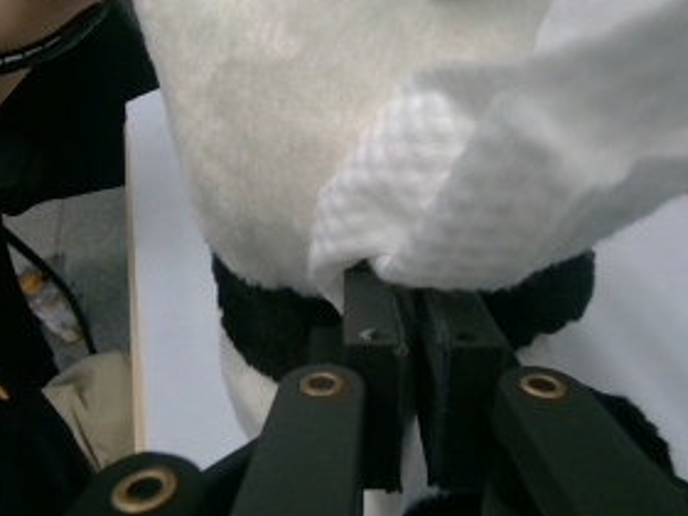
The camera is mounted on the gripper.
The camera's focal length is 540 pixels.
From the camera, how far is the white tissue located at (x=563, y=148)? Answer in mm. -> 76 mm
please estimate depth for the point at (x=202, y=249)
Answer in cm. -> 36.0 cm
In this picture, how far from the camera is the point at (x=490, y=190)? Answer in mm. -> 81 mm
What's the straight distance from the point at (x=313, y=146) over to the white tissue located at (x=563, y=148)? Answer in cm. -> 4.2 cm
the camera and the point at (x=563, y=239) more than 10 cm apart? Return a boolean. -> false
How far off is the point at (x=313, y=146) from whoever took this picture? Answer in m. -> 0.096 m
